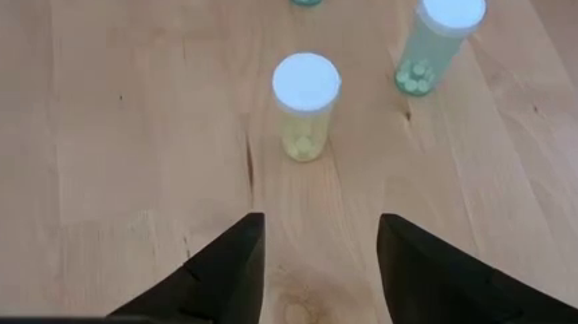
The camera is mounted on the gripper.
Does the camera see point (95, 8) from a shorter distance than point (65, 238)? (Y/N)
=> N
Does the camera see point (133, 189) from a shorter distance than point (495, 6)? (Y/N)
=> Y
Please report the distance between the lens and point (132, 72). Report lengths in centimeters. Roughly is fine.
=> 25
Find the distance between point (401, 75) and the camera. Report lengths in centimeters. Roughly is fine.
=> 24
